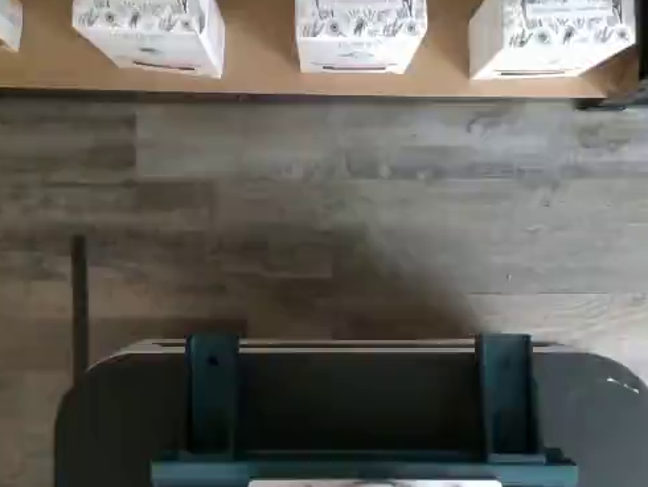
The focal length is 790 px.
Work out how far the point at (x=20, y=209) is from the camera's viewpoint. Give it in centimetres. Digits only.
100.5
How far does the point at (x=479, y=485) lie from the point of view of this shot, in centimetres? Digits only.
56.9
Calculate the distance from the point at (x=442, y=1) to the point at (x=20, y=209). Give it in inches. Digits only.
22.9
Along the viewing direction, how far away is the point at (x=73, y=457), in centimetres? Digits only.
66.8
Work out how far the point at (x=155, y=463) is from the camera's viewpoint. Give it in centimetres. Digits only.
60.5
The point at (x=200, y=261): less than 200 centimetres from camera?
Yes.
